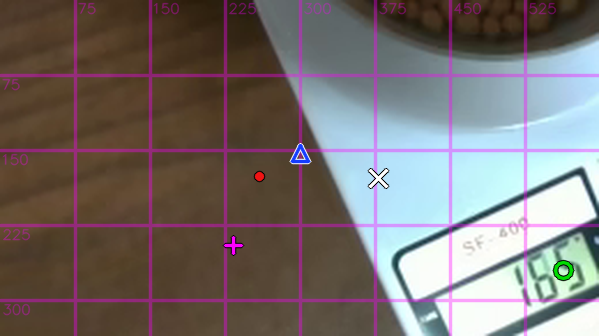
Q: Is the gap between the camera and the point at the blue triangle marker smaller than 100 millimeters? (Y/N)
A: N
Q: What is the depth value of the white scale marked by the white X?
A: approximately 237 millimeters
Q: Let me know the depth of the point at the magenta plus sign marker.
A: approximately 266 millimeters
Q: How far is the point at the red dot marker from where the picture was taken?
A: approximately 266 millimeters
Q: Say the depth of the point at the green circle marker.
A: approximately 231 millimeters
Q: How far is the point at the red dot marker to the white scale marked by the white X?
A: approximately 48 millimeters
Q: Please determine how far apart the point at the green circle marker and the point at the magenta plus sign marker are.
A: approximately 113 millimeters
